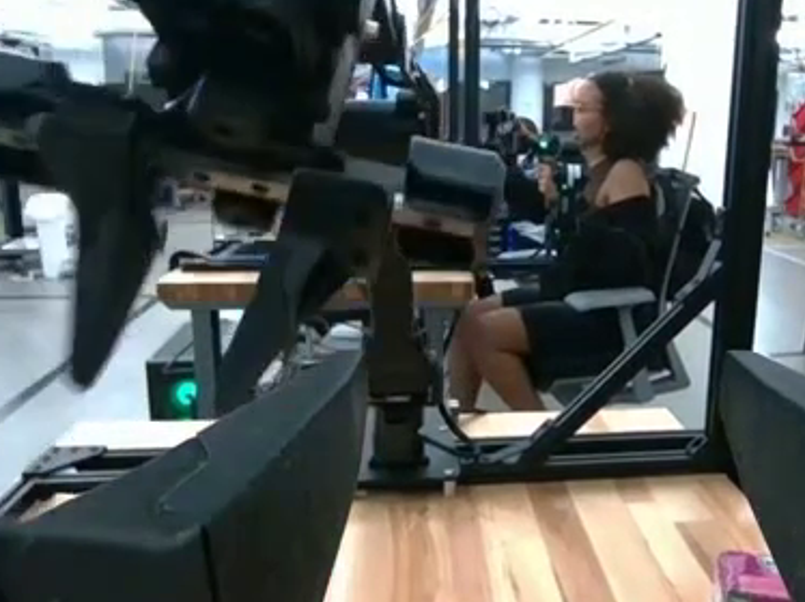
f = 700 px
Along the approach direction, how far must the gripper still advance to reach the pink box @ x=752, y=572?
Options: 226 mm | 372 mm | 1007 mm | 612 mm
226 mm
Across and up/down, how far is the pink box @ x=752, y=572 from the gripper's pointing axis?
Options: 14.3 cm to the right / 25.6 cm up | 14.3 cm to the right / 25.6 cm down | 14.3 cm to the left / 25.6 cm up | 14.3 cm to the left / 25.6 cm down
14.3 cm to the right / 25.6 cm down
